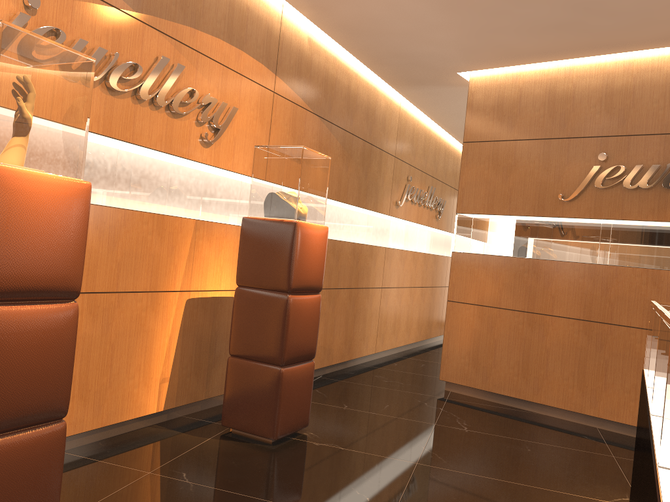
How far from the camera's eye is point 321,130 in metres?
5.62

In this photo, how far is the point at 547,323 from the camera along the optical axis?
542cm

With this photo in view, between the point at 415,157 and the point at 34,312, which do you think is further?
the point at 415,157

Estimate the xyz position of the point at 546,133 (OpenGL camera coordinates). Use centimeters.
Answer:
(202, 113, -554)

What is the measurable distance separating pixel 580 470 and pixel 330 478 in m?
1.80

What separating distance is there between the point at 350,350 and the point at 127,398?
3301 millimetres

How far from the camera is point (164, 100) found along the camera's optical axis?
12.4 feet

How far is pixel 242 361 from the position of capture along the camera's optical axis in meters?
3.97

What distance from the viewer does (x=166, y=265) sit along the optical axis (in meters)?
3.92

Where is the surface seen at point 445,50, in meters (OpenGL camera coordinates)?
(1.04, 1.89, -5.45)

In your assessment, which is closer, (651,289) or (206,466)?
(206,466)

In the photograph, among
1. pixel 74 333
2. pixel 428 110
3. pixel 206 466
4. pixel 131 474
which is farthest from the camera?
pixel 428 110

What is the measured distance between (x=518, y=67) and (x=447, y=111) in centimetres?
189

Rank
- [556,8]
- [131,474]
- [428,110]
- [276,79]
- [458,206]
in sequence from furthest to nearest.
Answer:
1. [428,110]
2. [458,206]
3. [276,79]
4. [556,8]
5. [131,474]

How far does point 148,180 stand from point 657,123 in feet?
13.8

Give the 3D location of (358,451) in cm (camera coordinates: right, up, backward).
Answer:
(16, -135, -388)

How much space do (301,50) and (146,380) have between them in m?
3.11

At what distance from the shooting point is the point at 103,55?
327 cm

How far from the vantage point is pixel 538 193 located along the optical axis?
5550mm

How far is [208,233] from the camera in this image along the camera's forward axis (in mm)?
4269

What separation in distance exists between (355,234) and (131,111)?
3.39m

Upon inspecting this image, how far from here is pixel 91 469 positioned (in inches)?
124

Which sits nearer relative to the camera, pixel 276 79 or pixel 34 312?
pixel 34 312
